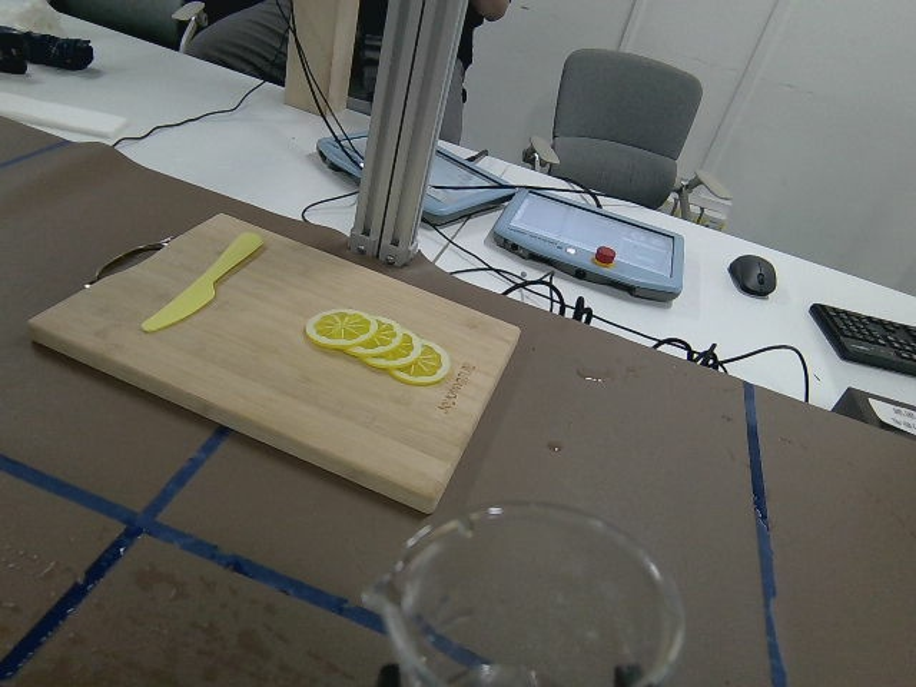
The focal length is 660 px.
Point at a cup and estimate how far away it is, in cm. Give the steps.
Position in the image: (513, 594)
Opposite edges: (364, 595), (677, 595)
Size in pixels = 677 - 364 = 313 px
True size ~ 20.6 cm
Depth = focal length * true size / size in pixels = 660 * 20.6 / 313 = 43.4 cm
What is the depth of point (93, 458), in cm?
42.5
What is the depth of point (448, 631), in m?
0.381
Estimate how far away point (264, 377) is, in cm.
49.7
